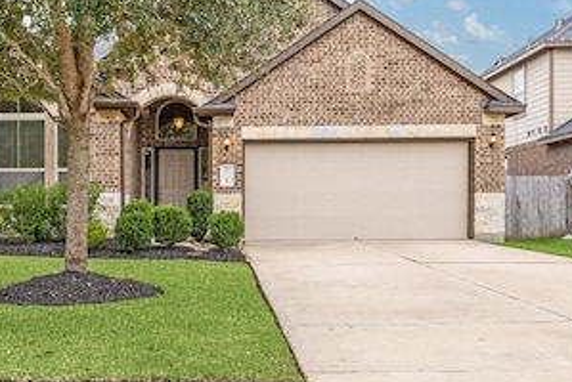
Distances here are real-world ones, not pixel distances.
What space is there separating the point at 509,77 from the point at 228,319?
2327cm

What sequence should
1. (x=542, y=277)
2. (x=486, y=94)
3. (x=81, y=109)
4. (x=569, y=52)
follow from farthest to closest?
(x=569, y=52)
(x=486, y=94)
(x=542, y=277)
(x=81, y=109)

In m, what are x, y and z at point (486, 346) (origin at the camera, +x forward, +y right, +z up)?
(5.72, 1.51, -1.19)

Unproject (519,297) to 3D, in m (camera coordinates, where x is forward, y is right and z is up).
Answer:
(8.32, 2.53, -1.17)

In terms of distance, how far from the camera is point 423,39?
1597cm

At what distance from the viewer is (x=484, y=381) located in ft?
15.4

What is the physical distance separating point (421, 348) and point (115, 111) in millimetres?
11535

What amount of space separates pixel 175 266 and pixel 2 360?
612cm

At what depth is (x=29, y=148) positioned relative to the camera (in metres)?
16.0

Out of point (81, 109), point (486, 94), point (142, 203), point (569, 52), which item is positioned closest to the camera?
point (81, 109)

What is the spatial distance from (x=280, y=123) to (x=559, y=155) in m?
11.3

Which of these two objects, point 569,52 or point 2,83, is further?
point 569,52

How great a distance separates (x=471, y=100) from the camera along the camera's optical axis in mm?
16214

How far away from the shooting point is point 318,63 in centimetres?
1578

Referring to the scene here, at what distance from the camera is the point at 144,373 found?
4.51 metres

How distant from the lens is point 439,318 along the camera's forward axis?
6.94 m

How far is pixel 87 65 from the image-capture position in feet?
26.8

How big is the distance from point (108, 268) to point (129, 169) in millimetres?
6439

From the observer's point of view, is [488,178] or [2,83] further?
[488,178]

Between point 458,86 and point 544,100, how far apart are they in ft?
30.3

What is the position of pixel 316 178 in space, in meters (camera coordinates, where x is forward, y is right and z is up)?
(16.23, 0.64, 0.26)

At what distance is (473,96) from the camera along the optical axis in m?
16.2

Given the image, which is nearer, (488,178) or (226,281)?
(226,281)
